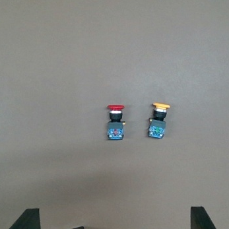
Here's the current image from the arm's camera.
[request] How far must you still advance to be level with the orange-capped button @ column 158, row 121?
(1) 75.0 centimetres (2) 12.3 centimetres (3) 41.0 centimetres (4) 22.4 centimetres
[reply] (3)
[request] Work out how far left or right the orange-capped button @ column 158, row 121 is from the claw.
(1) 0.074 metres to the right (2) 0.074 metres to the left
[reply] (1)
